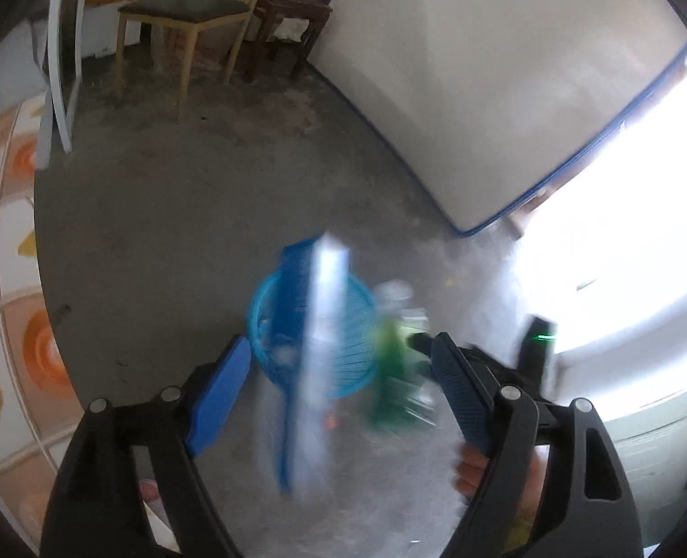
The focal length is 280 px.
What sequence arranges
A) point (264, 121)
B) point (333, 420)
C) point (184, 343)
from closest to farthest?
point (184, 343) → point (333, 420) → point (264, 121)

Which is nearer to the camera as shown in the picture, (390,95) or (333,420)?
(333,420)

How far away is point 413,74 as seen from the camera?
3.126ft

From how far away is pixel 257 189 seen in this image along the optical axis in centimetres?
78.6

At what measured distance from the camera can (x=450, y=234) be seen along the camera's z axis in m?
1.14

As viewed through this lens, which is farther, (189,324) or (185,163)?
(185,163)

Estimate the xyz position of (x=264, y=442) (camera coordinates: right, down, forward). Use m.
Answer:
(-0.172, 0.364, 0.526)

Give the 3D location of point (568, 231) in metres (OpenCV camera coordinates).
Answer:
(1.842, -0.361, 1.727)

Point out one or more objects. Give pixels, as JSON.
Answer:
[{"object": "blurred box", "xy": [322, 364]}]

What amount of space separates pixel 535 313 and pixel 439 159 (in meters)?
0.98

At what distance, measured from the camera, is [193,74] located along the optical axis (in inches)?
33.77

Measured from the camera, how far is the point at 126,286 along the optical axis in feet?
1.68

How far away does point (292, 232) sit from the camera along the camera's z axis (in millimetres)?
781

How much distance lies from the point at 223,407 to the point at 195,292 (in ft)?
1.93

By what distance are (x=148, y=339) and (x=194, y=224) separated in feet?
1.05

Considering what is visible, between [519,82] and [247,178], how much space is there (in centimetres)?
105.0

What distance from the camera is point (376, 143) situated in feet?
3.85

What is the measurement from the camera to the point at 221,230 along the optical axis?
68.3 centimetres
